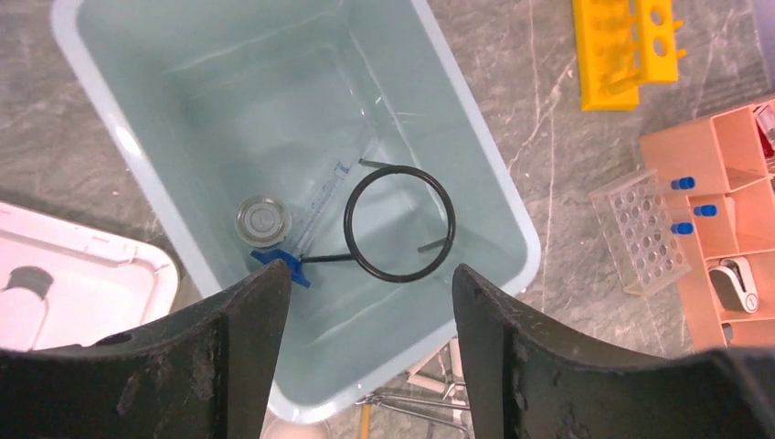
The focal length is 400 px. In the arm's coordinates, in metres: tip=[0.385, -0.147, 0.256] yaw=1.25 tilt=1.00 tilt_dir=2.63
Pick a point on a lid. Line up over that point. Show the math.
Lid: at (265, 212)
Where the gripper would land: (313, 260)
Offset right in the image ~ -0.043 m
Offset up in the image ~ 0.036 m
Image right, in the arm's axes = (cos(yaw), sin(yaw)) = (cos(1.25), sin(1.25)) = (0.315, 0.949)
Image up, in the arm's axes = (-sin(yaw), cos(yaw)) = (-0.949, 0.315)
Move = offset right * image right + offset up * image up = -0.043 * (0.315, 0.949) + 0.036 * (-0.949, 0.315) = (-0.048, -0.029) m
Goal = tip + move = (0.385, -0.147) + (-0.048, -0.029) = (0.337, -0.176) m
Distance to move = sqrt((-0.048)**2 + (-0.029)**2) = 0.056 m
Lined up already (within 0.02 m)? 0.056 >= 0.02, so no
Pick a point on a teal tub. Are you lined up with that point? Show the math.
Teal tub: at (240, 87)
Where the gripper would land: (313, 260)
Offset right in the image ~ -0.071 m
Offset up in the image ~ 0.161 m
Image right, in the arm's axes = (cos(yaw), sin(yaw)) = (cos(1.25), sin(1.25)) = (0.315, 0.949)
Image up, in the arm's axes = (-sin(yaw), cos(yaw)) = (-0.949, 0.315)
Move = offset right * image right + offset up * image up = -0.071 * (0.315, 0.949) + 0.161 * (-0.949, 0.315) = (-0.175, -0.017) m
Goal = tip + move = (0.385, -0.147) + (-0.175, -0.017) = (0.210, -0.164) m
Distance to move = sqrt((-0.175)**2 + (-0.017)**2) = 0.176 m
Lined up (within 0.02 m)? 0.176 >= 0.02, so no
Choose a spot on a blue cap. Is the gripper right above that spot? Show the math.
Blue cap: at (682, 228)
Where the gripper would land: (313, 260)
Offset right in the image ~ 0.369 m
Offset up in the image ~ 0.035 m
Image right, in the arm's axes = (cos(yaw), sin(yaw)) = (cos(1.25), sin(1.25)) = (0.315, 0.949)
Image up, in the arm's axes = (-sin(yaw), cos(yaw)) = (-0.949, 0.315)
Move = offset right * image right + offset up * image up = 0.369 * (0.315, 0.949) + 0.035 * (-0.949, 0.315) = (0.083, 0.361) m
Goal = tip + move = (0.385, -0.147) + (0.083, 0.361) = (0.468, 0.214) m
Distance to move = sqrt(0.083**2 + 0.361**2) = 0.370 m
Lined up (within 0.02 m)? 0.370 >= 0.02, so no
